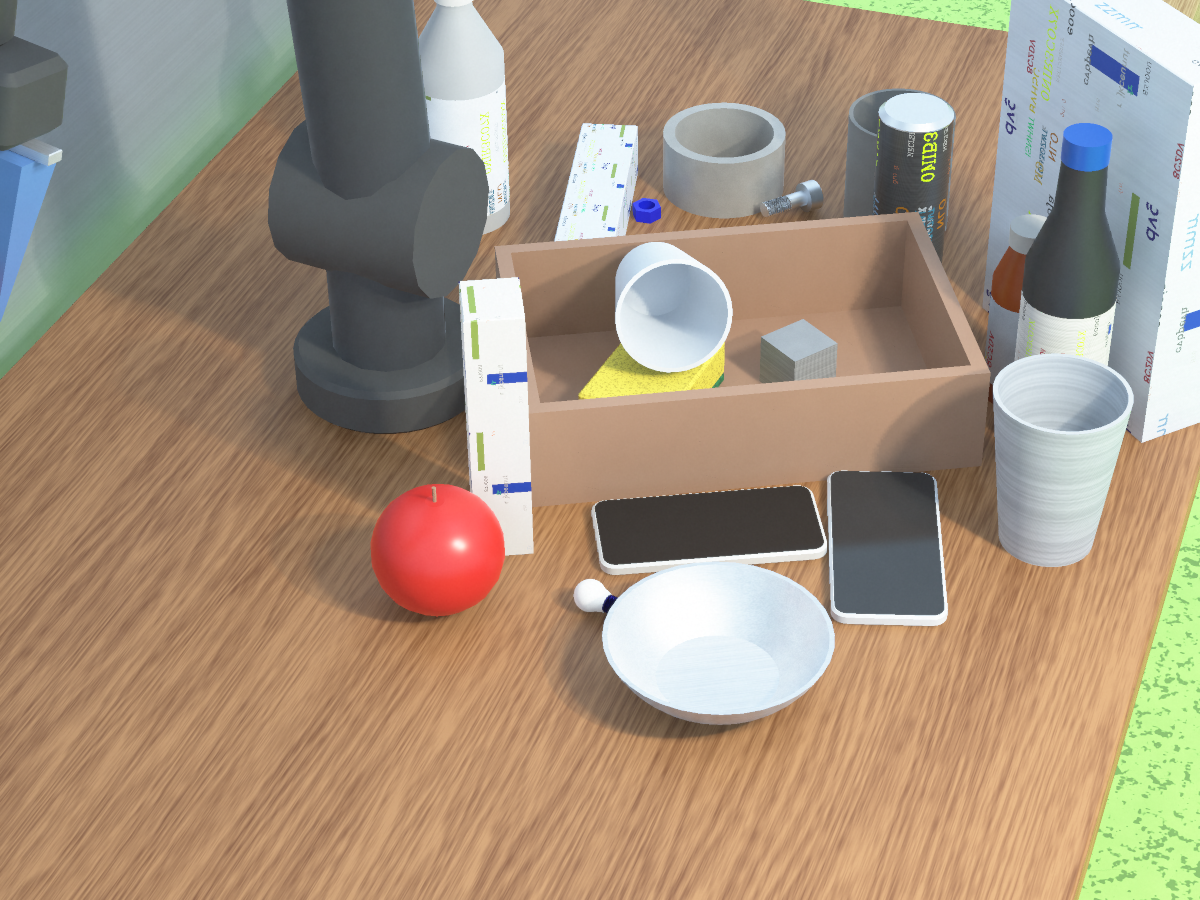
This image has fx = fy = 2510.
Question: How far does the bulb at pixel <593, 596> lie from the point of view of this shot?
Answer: ~153 centimetres

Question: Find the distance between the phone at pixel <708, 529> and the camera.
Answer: ~159 centimetres

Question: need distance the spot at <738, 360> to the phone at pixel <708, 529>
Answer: ~20 centimetres

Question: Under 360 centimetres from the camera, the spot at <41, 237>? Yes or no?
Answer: yes

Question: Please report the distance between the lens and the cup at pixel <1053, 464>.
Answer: ~151 centimetres

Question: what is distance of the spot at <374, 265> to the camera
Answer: ~162 centimetres

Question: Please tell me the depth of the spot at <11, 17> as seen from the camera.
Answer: ~118 centimetres

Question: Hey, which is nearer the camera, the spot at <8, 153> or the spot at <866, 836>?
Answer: the spot at <8, 153>

